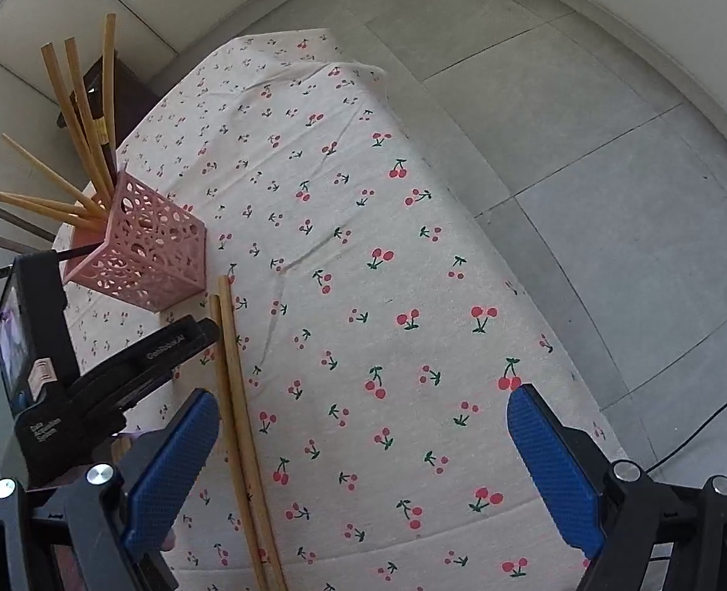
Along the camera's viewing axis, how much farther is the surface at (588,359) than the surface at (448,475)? 21.2 cm.
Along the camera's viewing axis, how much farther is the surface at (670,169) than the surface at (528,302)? 19.1 cm.
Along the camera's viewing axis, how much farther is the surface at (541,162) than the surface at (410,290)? 26.1 cm.
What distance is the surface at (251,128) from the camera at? 34.5 cm.
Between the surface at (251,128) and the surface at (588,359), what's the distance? 45.0 cm.
